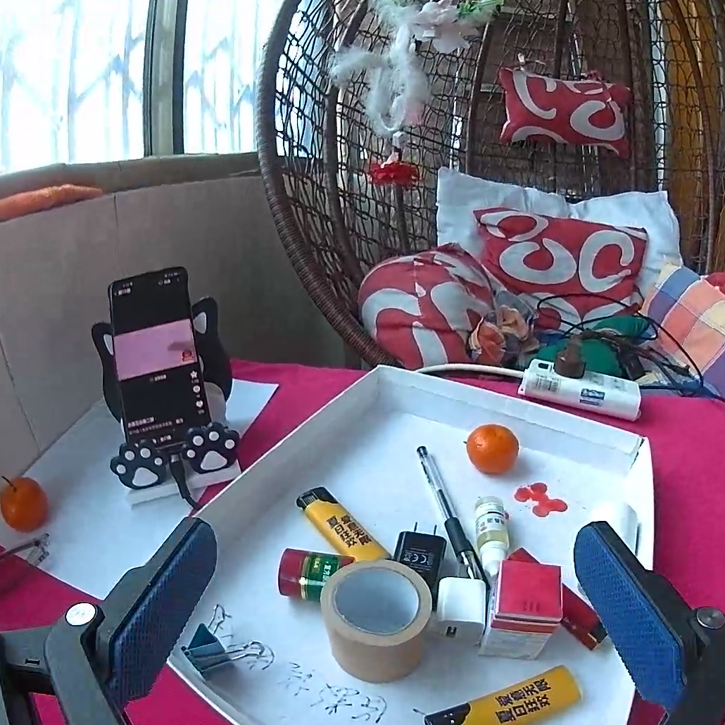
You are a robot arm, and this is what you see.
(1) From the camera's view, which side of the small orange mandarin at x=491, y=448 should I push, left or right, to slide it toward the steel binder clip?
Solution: Right.
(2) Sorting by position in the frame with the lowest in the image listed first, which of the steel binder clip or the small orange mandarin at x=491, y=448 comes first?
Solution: The steel binder clip.
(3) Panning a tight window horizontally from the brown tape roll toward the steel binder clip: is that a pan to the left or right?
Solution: Left.
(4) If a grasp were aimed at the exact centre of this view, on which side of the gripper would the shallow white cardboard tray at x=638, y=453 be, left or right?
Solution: Right.
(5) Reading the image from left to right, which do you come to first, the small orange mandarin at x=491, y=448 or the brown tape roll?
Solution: The brown tape roll.
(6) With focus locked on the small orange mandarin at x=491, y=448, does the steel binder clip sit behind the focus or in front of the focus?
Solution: In front of the focus.
